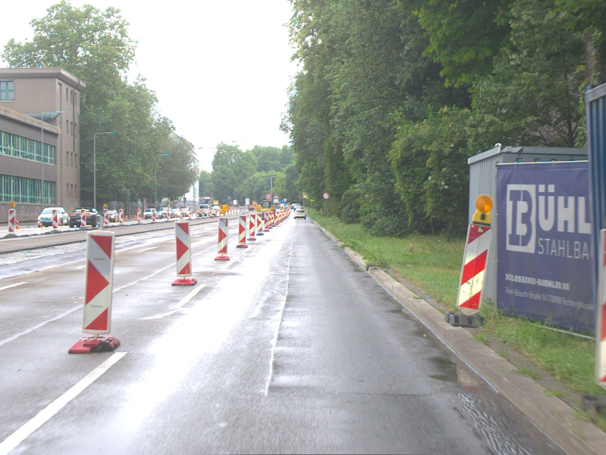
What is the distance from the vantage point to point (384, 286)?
81.5 ft

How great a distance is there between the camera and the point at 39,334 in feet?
49.8

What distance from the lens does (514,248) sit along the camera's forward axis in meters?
15.2

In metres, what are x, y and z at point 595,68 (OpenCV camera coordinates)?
(4.77, -2.56, 21.07)

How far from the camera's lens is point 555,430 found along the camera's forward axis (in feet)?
28.5

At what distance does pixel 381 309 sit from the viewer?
1905 centimetres

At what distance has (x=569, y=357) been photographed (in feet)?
35.3

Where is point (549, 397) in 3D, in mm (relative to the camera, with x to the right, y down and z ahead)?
(1825, 1244, 9588)

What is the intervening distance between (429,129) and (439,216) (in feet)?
22.7

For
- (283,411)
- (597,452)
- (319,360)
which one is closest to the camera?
(597,452)

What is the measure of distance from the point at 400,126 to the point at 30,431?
4580 centimetres

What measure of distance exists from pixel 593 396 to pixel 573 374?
4.00 feet

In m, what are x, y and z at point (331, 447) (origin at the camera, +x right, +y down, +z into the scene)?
(0.19, 1.40, 8.31)

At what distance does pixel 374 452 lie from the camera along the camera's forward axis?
26.8ft

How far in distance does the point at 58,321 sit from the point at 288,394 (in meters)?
7.02

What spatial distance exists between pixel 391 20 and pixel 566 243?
151 feet

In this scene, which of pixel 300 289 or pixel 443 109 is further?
pixel 443 109

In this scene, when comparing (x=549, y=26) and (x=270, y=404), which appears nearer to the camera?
(x=270, y=404)

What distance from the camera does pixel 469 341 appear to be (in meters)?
13.7

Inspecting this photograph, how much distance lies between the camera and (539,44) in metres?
23.4

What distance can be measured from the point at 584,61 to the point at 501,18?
16.3ft

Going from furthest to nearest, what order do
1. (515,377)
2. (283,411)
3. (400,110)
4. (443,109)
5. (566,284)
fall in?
(400,110) → (443,109) → (566,284) → (515,377) → (283,411)

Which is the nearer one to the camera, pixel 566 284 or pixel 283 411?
pixel 283 411
